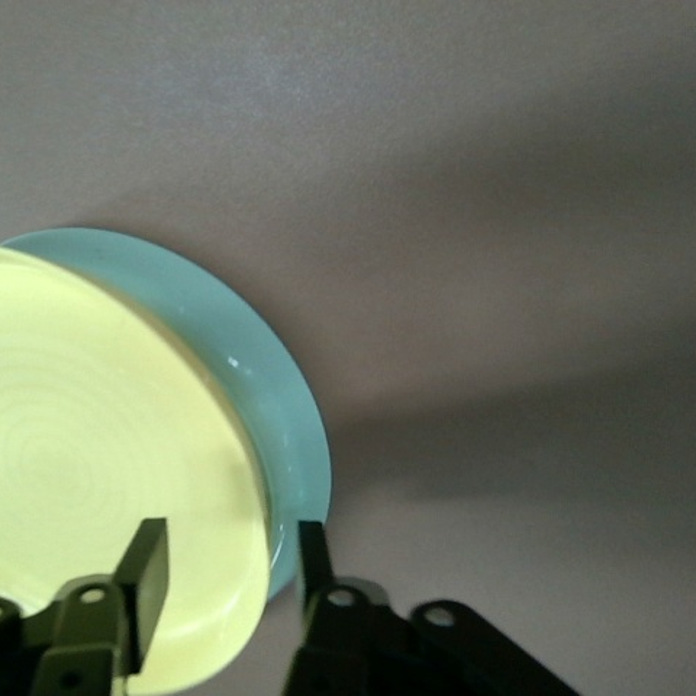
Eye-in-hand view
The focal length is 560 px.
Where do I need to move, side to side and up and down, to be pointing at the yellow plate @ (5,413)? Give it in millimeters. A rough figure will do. Left: 90 mm; up: 30 mm.
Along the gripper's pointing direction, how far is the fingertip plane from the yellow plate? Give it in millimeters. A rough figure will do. Around 52 mm.
